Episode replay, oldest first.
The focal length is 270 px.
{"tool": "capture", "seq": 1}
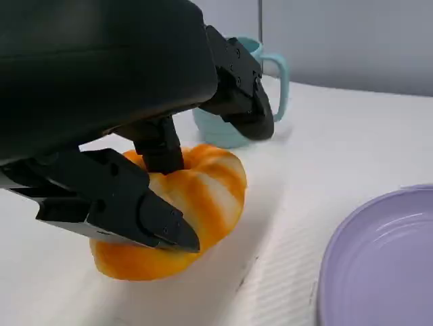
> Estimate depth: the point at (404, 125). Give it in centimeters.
32.2 cm.
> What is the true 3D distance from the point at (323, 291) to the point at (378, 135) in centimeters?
22.3 cm.
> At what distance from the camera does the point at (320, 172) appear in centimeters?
26.4 cm.
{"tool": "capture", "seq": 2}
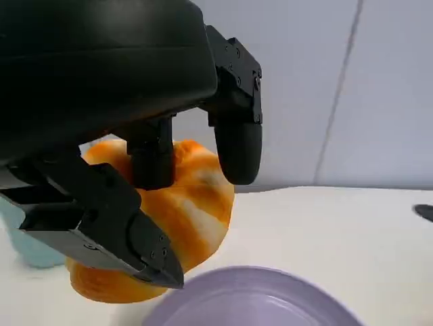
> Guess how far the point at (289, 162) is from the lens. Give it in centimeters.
50.3 cm.
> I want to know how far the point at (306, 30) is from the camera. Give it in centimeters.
39.3 cm.
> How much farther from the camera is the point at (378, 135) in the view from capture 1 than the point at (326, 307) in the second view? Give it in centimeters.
6.1 cm.
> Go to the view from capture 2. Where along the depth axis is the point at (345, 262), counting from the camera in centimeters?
33.6 cm.
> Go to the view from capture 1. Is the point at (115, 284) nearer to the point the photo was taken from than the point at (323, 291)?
No.
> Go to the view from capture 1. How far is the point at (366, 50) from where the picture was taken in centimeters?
37.6 cm.
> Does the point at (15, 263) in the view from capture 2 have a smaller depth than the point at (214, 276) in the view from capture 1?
No.
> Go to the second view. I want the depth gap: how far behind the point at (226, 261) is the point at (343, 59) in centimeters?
8.9 cm.
